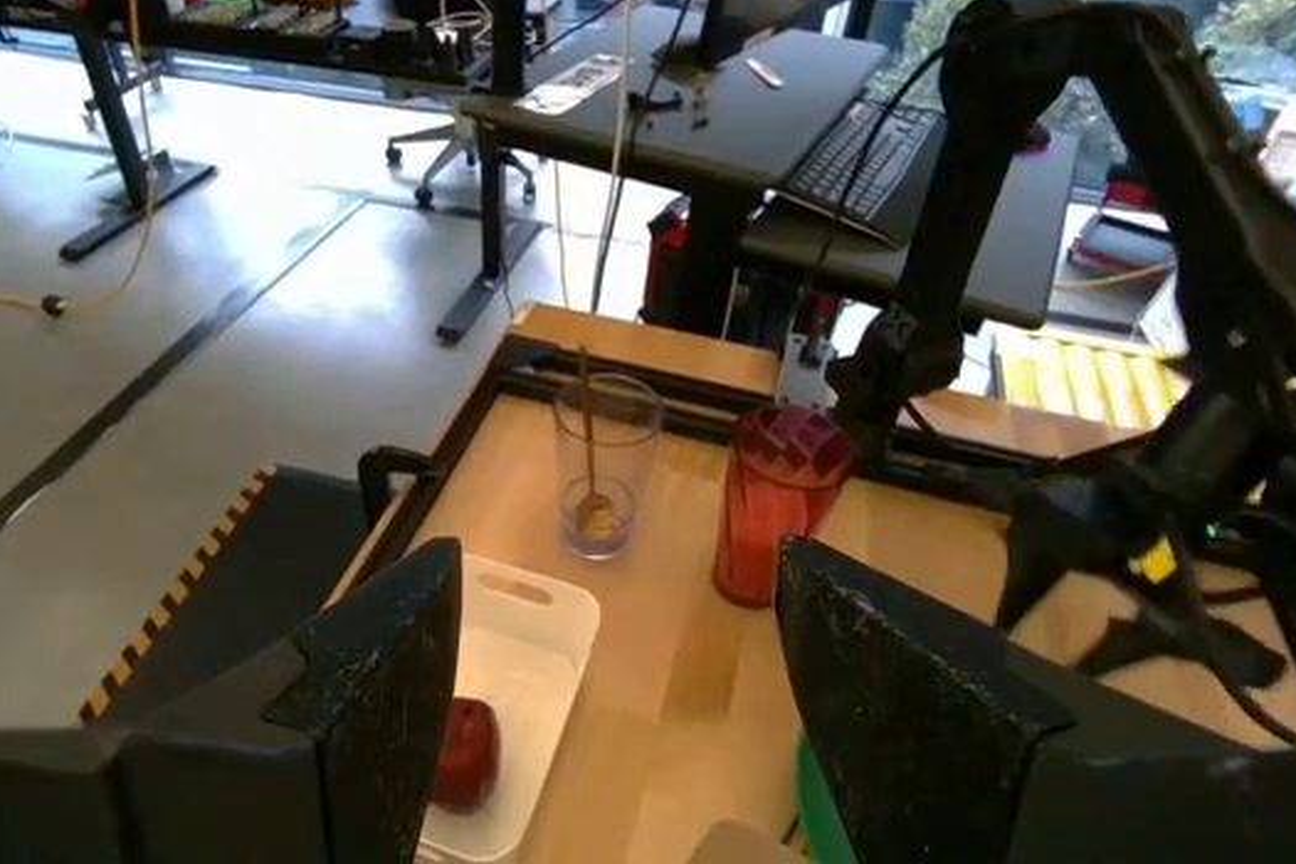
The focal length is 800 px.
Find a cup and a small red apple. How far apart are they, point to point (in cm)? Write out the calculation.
Cup: pixel (601, 477), depth ≈ 62.6 cm
Small red apple: pixel (470, 751), depth ≈ 48.0 cm
Difference in the image plane ≈ 18.0 cm
Depth difference = 62.6 − 48.0 = 14.6 cm
Distance = √(difference in the image plane² + depth difference²) = √(18.0² + 14.6²) = 23.2 cm
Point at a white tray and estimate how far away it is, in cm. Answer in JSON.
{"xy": [529, 618], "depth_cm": 58.8}
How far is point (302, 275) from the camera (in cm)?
255.2
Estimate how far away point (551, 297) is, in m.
2.498
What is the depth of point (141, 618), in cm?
160.8
